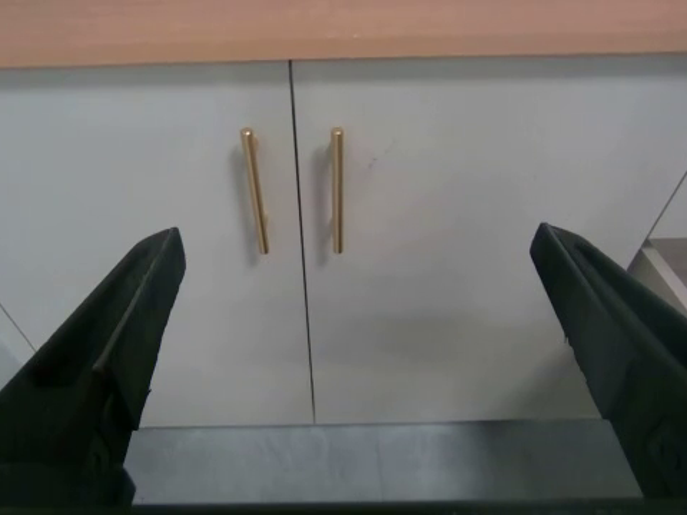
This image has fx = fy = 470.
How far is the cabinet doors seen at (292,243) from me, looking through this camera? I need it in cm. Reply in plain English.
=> It's about 53.2 cm away.
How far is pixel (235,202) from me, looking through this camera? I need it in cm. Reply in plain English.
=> It's about 48.3 cm away.
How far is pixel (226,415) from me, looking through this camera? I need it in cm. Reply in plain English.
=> It's about 80.2 cm away.
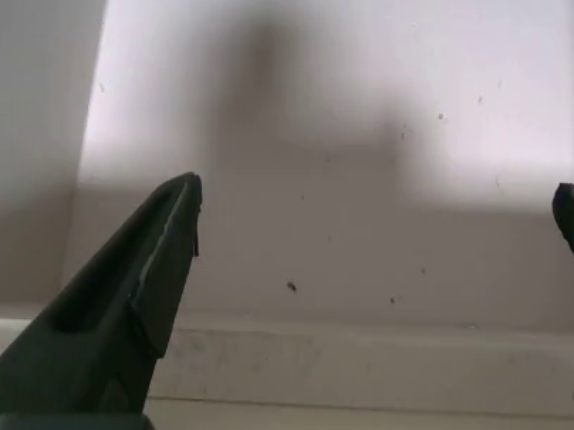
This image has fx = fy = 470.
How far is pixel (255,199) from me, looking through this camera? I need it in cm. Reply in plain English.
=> It's about 27.0 cm away.
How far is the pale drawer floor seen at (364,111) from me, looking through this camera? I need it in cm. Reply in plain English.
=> It's about 27.6 cm away.
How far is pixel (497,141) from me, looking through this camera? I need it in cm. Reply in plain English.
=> It's about 26.5 cm away.
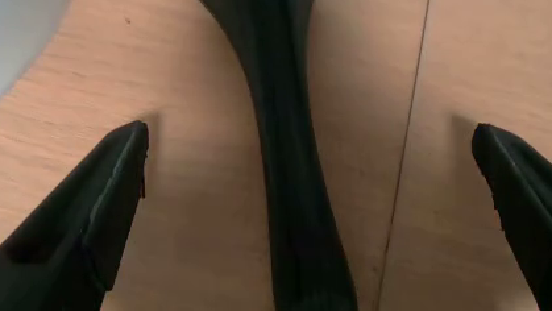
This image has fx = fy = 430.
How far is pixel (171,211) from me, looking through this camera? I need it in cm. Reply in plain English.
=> It's about 13.9 cm away.
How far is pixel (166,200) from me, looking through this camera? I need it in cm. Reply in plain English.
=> It's about 14.0 cm away.
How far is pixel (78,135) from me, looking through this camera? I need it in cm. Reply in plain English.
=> It's about 14.5 cm away.
